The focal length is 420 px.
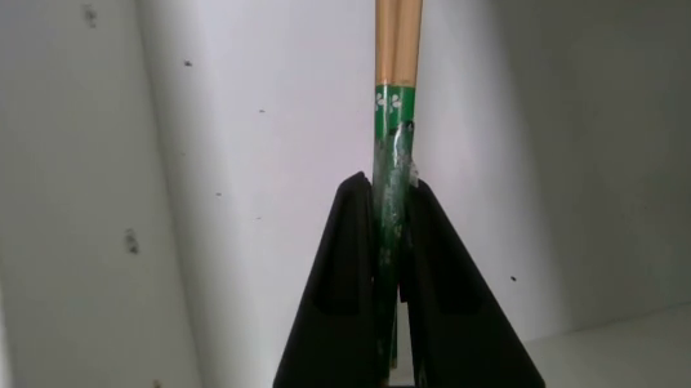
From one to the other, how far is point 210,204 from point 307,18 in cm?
11.6

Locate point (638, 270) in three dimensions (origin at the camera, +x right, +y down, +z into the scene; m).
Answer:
(0.153, 0.040, 0.214)

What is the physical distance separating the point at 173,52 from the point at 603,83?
240 millimetres

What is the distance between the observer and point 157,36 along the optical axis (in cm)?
24.2

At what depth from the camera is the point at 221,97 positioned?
23.8cm

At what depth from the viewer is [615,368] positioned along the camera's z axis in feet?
0.60

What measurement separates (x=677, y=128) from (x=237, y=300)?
0.841 feet

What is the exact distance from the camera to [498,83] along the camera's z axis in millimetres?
226

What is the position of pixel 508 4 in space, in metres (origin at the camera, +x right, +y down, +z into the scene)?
(0.089, -0.104, 0.228)

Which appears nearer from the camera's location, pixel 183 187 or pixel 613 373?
pixel 613 373

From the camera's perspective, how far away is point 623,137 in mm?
222

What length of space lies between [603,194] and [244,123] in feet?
0.65

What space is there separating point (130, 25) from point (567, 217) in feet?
0.85

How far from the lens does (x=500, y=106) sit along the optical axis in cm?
22.5

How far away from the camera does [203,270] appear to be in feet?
0.76

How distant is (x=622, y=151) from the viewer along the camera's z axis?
221mm

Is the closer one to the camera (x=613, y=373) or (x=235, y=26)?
(x=613, y=373)

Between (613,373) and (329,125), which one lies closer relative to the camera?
(613,373)

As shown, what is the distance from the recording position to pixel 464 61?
228 mm

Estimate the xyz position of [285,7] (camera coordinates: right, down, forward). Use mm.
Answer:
(-34, -105, 236)

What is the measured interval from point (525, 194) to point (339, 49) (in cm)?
12.7
